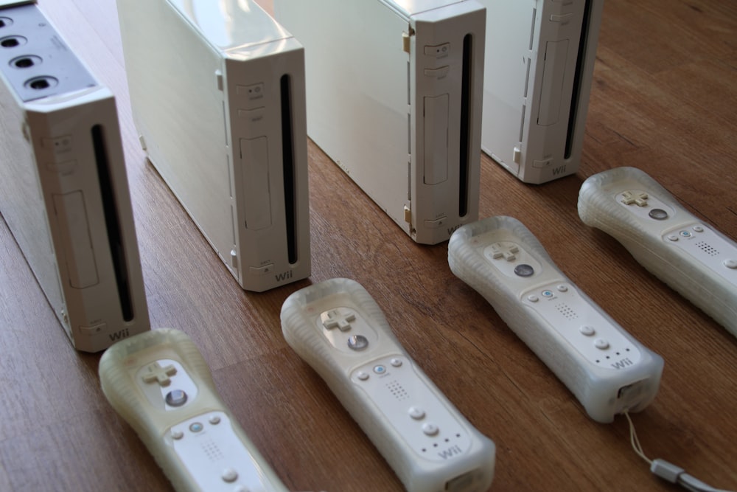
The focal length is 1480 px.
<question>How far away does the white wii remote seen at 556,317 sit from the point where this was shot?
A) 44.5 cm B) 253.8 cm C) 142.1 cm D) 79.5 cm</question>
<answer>D</answer>
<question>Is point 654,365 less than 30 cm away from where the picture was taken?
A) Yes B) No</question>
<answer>B</answer>
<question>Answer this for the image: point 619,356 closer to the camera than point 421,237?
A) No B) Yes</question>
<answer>B</answer>
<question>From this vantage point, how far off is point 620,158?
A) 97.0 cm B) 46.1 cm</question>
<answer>A</answer>
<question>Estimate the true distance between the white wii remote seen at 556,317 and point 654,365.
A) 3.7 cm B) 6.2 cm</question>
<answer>B</answer>
